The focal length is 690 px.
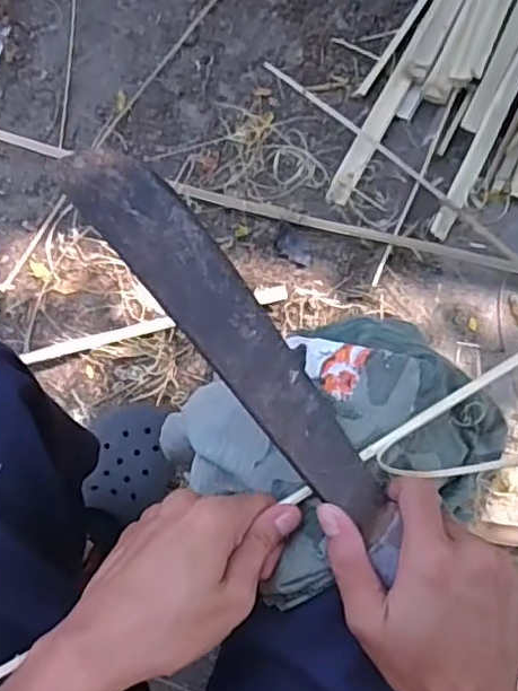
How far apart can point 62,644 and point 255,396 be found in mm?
155

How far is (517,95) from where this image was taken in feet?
3.422

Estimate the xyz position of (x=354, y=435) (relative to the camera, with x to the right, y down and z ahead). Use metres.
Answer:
(0.055, 0.053, 0.400)

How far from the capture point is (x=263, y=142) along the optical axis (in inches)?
40.63

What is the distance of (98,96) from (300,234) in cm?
37.8

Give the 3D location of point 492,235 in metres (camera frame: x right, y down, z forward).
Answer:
(0.331, -0.154, 1.004)

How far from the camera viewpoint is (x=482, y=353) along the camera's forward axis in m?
0.954

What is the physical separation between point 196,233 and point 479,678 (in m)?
0.278

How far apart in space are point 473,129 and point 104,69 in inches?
21.98

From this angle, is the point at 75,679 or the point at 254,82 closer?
the point at 75,679

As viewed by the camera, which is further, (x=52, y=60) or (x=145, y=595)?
(x=52, y=60)

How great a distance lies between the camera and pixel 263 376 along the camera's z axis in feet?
1.218

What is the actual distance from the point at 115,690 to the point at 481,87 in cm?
97.3

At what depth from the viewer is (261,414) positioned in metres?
0.367

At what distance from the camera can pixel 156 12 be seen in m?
1.107

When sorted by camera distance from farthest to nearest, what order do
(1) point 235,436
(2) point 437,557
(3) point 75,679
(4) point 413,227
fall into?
(4) point 413,227
(1) point 235,436
(2) point 437,557
(3) point 75,679

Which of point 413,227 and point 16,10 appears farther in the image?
point 16,10

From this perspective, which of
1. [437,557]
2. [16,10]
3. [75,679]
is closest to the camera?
[75,679]

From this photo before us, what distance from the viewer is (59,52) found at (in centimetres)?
107.5

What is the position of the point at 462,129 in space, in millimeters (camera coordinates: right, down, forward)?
(294, -313, 1034)

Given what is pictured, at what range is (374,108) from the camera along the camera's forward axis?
106.2 cm

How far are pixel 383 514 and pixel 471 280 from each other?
66.4cm

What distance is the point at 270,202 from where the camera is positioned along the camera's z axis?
100.6cm
